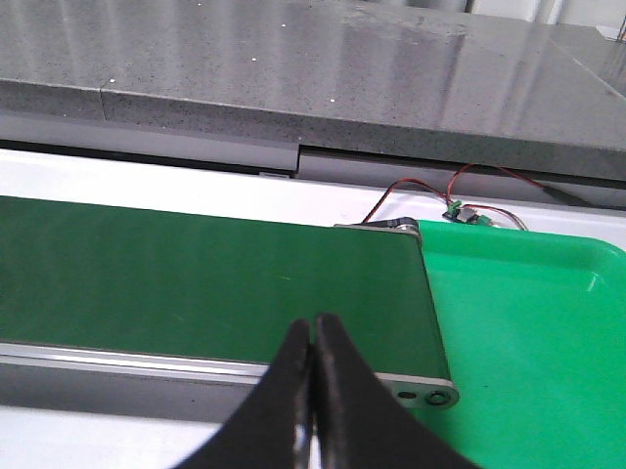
> How far apart are the green tray at x=528, y=332 and the spot at pixel x=476, y=319 in real space, point to point? Answer in inches.
1.8
> I'd like to know the distance between the spot at pixel x=602, y=312 and the spot at pixel x=358, y=426. Answer in inches.
19.2
> What's the range from the camera to the spot at pixel x=85, y=198? Answer in inches.
21.1
> What's the camera's distance to the spot at pixel x=602, y=312? Answer in inches.
18.4
> quick q: the spot at pixel x=358, y=426 farther from cam than the green tray at x=528, y=332? True or false?
False
> Work out how far the spot at pixel x=357, y=179 is from the camera's viewpoint. Answer in inches.
24.2
> The spot at pixel x=361, y=436 — depth? Answer in inches.
2.6
